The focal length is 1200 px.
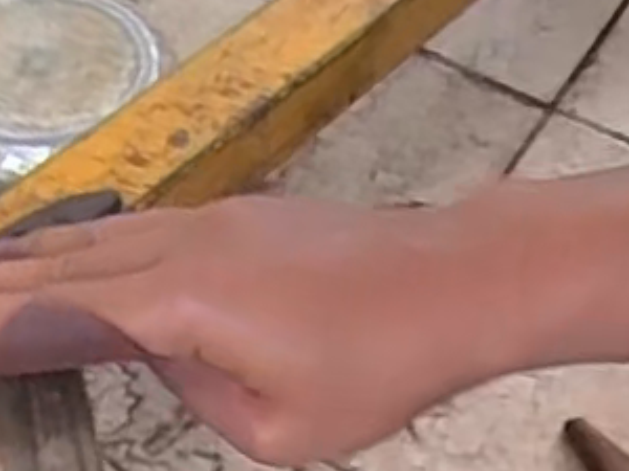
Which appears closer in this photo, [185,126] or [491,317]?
[491,317]

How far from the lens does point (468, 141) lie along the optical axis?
3.298 ft

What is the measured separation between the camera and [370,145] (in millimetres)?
987

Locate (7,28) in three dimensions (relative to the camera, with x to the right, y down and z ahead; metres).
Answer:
(-0.222, -0.150, 0.851)

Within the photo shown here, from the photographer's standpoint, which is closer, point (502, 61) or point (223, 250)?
point (223, 250)

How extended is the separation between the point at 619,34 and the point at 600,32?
17 mm

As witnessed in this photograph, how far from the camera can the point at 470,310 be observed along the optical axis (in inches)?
12.57

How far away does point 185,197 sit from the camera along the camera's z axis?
2.461 ft

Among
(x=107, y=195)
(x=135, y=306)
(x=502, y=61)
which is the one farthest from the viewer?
(x=502, y=61)

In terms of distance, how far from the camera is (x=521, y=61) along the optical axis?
1067mm

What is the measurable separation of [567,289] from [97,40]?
23.40 inches

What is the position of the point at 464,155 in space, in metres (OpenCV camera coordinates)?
(0.123, -0.066, 0.994)

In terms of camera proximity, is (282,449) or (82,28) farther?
(82,28)

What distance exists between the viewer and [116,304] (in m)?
0.308

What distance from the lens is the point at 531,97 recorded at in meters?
1.054

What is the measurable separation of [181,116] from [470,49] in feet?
1.277

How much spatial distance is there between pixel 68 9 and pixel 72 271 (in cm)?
58.4

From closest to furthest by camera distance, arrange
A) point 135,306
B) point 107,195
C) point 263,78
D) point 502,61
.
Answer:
point 135,306 < point 107,195 < point 263,78 < point 502,61

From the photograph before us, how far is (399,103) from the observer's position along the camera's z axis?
1.006 m

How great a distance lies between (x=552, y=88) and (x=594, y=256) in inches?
29.78

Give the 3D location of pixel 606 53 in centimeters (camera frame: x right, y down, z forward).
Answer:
(26.4, -16.5, 108.9)

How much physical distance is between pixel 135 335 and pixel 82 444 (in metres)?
0.031

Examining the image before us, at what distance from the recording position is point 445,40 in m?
1.054
